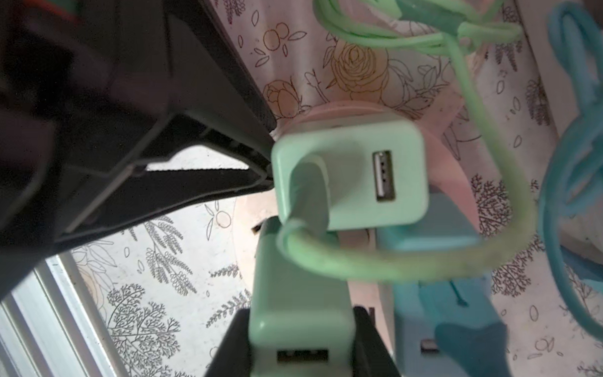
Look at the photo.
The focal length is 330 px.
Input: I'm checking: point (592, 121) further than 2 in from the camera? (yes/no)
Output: yes
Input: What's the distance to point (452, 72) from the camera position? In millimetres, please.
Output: ~144 mm
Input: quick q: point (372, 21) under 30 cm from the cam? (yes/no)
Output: yes
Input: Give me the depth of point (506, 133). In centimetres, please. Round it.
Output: ~15 cm
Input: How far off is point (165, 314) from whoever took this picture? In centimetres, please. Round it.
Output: ~20 cm
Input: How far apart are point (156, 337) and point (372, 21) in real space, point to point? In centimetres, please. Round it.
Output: ~19 cm
